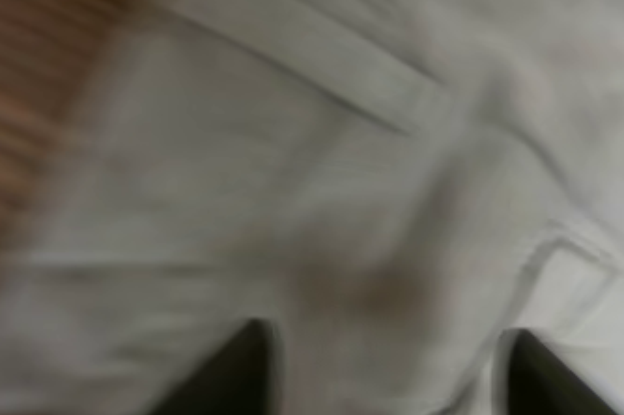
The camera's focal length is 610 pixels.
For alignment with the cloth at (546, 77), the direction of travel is right.
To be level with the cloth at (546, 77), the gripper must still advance 7.4cm.
